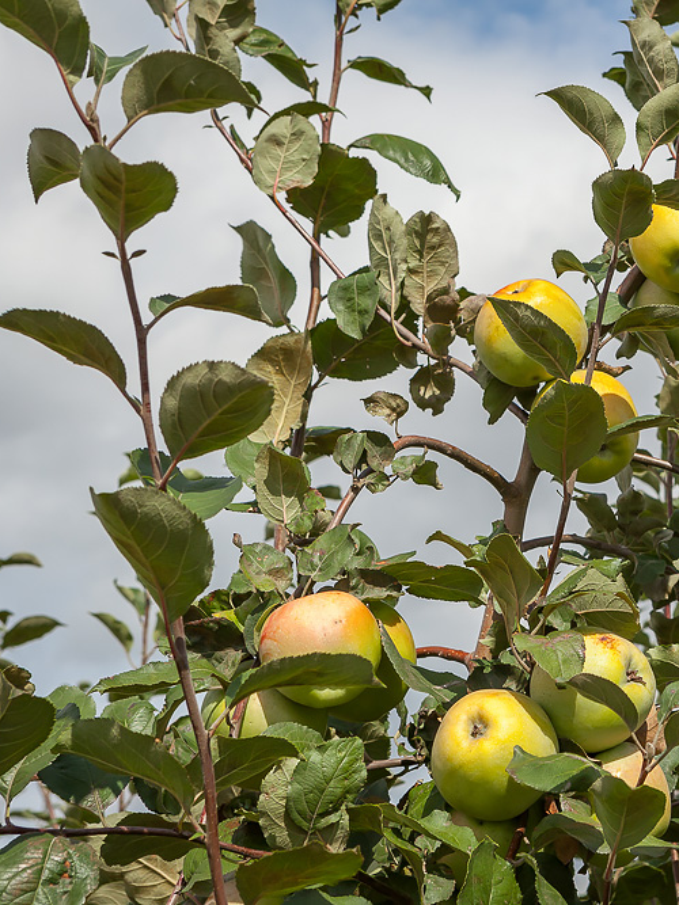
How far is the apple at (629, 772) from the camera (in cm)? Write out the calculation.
Edges: (605, 750), (665, 831)
Real size ≈ 5.7 cm
Size in pixels = √((665 - 605)² + (831 - 750)²) = 101 px
Focal length ≈ 1930 px
Distance = focal length × real size / size in pixels = 1930 × 5.7 / 101 = 108.9 cm
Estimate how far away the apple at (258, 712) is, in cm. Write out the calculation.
Edges: (203, 714), (326, 710)
Real size ≈ 7.1 cm
Size in pixels = √((326 - 203)² + (714 - 710)²) = 123 px
Distance = focal length × real size / size in pixels = 1930 × 7.1 / 123 = 111.4 cm
